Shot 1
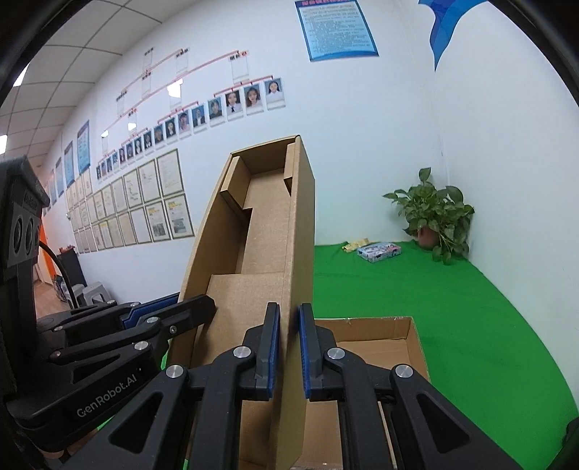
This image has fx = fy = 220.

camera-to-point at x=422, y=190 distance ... 35.3 in
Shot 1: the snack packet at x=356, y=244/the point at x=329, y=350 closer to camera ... The point at x=329, y=350
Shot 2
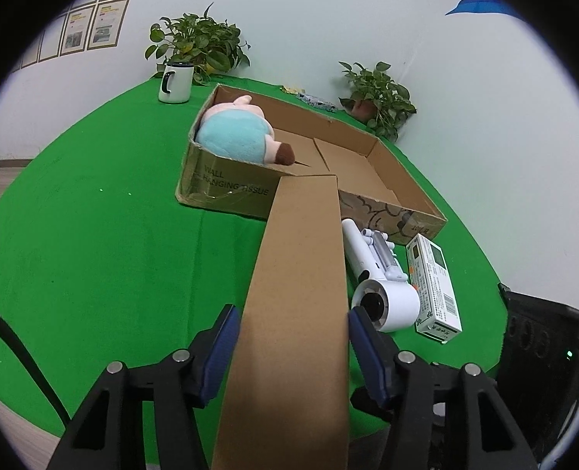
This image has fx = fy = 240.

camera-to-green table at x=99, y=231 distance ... 7.3 in
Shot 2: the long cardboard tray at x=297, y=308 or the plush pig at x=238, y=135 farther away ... The plush pig
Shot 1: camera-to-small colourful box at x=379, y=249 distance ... 40.4 in
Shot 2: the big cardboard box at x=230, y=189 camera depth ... 9.6 in
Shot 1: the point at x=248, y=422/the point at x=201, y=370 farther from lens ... The point at x=248, y=422
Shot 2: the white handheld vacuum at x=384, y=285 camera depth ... 8.4 in
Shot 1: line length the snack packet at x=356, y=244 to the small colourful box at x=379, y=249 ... 6.3 in
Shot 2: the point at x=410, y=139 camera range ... 39.9 in
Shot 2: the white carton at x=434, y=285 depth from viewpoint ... 10.7 in
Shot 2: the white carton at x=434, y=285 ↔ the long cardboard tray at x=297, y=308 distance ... 9.6 in
